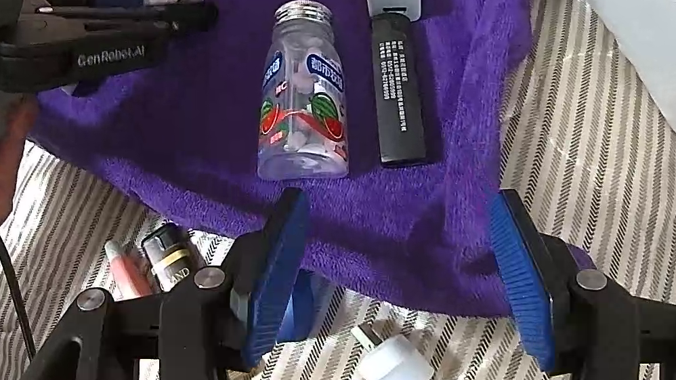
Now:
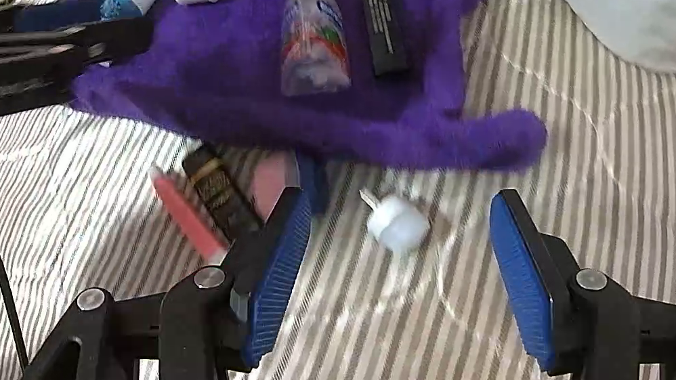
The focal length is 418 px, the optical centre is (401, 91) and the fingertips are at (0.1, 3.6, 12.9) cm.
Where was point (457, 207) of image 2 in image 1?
[471, 345]
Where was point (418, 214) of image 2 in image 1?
[420, 361]
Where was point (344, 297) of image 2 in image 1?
out of view
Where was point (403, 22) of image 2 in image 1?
[423, 84]
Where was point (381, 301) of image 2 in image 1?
out of view
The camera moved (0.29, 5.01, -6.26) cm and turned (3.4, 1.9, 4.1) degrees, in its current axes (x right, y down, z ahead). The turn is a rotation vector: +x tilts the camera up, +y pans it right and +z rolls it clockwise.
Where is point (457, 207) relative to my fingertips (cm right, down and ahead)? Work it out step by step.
In image 1: (471, 345)
Lens distortion: too large to triangulate
Estimated depth ≈ 20.1 cm
Right of the camera ≈ 2.8 cm
Down from the camera ≈ 5.8 cm
Offset = (right, down, depth) - fingertips = (2.8, 5.8, 20.1) - (0.1, 3.6, 12.9) = (2.7, 2.2, 7.2) cm
Between the fingers? no
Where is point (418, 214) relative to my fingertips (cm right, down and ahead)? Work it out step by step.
In image 1: (420, 361)
Lens distortion: too large to triangulate
Estimated depth ≈ 18.6 cm
Right of the camera = (x - centre x) × depth / focal length = (418 - 401) × 18.6 / 418 = 0.8 cm
Down from the camera = (y - centre y) × depth / focal length = (214 - 91) × 18.6 / 418 = 5.5 cm
Offset = (right, down, depth) - fingertips = (0.8, 5.5, 18.6) - (0.1, 3.6, 12.9) = (0.7, 1.9, 5.7) cm
Between the fingers? no
